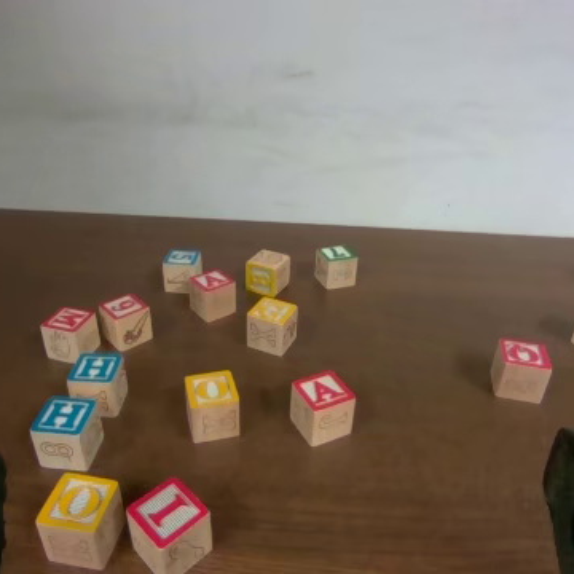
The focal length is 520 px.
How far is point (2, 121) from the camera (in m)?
0.61
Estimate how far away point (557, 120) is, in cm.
53.7
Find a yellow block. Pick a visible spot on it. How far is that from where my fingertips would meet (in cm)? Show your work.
Where the fingertips would meet: at (253, 471), depth ≈ 9.5 cm
Yellow block: at (75, 507), depth ≈ 24.8 cm
Forward = object depth − fingertip depth = 24.8 − 9.5 = 15.3 cm
Right of the fingertips ≈ -8.7 cm
Down from the fingertips ≈ 7.2 cm
Total distance = √(forward² + right² + down²) = √(15.3² + (-8.7)² + 7.2²) = 19.0 cm
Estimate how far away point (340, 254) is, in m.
0.49
